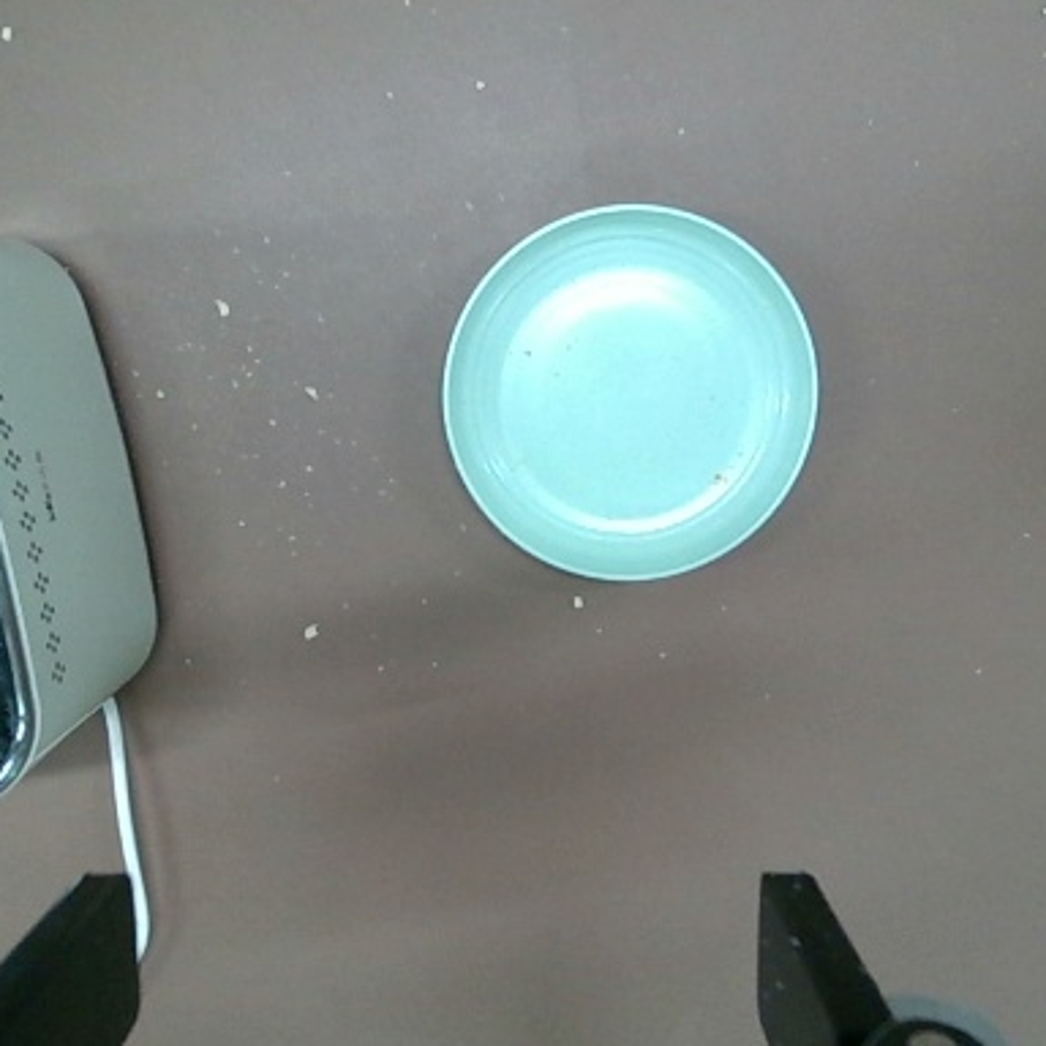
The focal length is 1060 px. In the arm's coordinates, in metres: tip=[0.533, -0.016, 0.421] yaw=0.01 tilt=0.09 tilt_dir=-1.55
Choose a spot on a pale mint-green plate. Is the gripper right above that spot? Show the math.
Pale mint-green plate: at (636, 393)
Going straight down, the gripper lands at: (498, 479)
Error right in the picture ≈ 0.076 m
Error up in the picture ≈ 0.044 m
Picture right, in the arm's axes = (cos(yaw), sin(yaw)) = (cos(0.01), sin(0.01)) = (1.000, 0.010)
Picture up, in the arm's axes = (-sin(yaw), cos(yaw)) = (-0.010, 1.000)
Move = error right × picture right + error up × picture up = 0.076 × (1.000, 0.010) + 0.044 × (-0.010, 1.000) = (0.076, 0.045) m
New position = tip + move = (0.533, -0.016) + (0.076, 0.045) = (0.609, 0.029) m
Length of the move = √(0.076² + 0.045²) = 0.088 m
Lined up (within 0.02 m)? 0.088 ≥ 0.02, so no
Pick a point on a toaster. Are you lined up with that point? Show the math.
Toaster: at (47, 458)
Going straight down, the gripper lands at: (498, 479)
Error right in the picture ≈ -0.197 m
Error up in the picture ≈ 0.029 m
Picture right, in the arm's axes = (cos(yaw), sin(yaw)) = (cos(0.01), sin(0.01)) = (1.000, 0.010)
Picture up, in the arm's axes = (-sin(yaw), cos(yaw)) = (-0.010, 1.000)
Move = error right × picture right + error up × picture up = -0.197 × (1.000, 0.010) + 0.029 × (-0.010, 1.000) = (-0.197, 0.027) m
New position = tip + move = (0.533, -0.016) + (-0.197, 0.027) = (0.336, 0.011) m
Length of the move = √((-0.197)² + 0.027²) = 0.199 m
Lined up (within 0.02 m)? 0.199 ≥ 0.02, so no
